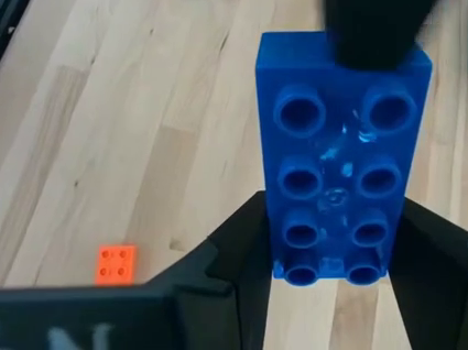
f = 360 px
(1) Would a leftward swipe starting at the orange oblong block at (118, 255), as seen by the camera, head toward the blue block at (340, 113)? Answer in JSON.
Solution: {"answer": "no"}
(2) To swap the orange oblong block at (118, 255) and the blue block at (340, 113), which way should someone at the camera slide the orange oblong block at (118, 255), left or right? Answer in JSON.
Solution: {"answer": "right"}
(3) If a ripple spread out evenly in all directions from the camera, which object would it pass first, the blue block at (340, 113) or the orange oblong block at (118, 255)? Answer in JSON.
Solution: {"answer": "the blue block"}
